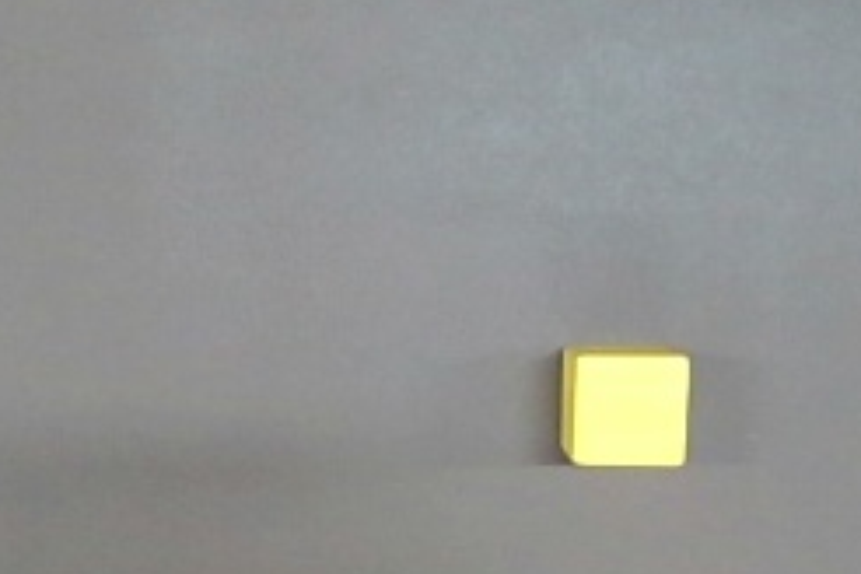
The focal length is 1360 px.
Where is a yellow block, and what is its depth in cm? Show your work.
Position in the image: (628, 400)
Endpoints: (561, 407), (687, 407)
Span in the image = 687 − 561 = 126 px
Physical span ≈ 5.6 cm
Depth = focal length × physical span / span in the image = 1360 × 5.6 / 126 = 60.4 cm
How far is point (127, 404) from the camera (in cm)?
64.7
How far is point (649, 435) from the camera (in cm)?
60.1
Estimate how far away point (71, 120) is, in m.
0.626
